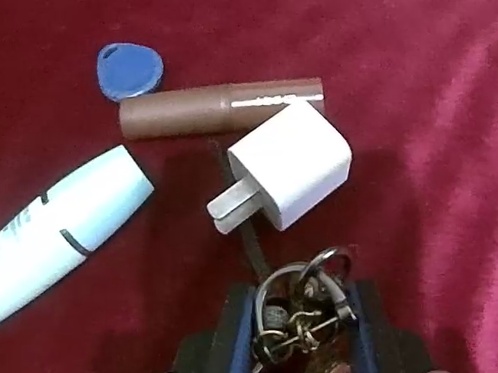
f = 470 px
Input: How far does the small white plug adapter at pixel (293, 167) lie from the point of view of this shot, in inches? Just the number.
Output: 5.6
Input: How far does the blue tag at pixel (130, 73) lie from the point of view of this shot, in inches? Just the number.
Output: 7.1
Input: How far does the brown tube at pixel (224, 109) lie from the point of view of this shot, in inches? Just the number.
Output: 6.5
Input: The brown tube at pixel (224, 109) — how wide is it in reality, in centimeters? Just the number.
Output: 1.8
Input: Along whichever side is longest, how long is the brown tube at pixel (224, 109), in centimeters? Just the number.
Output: 7.3
